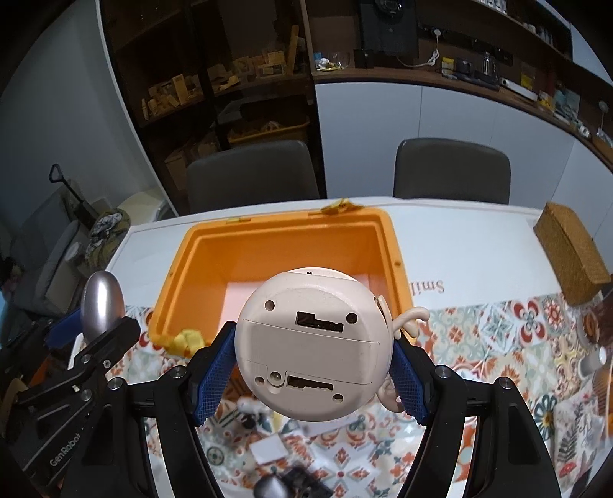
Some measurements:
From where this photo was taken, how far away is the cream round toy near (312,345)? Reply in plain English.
Close to 87 millimeters.
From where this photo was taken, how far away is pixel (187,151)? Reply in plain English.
Close to 1001 millimeters.
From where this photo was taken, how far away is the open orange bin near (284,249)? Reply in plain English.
Close to 348 millimeters.
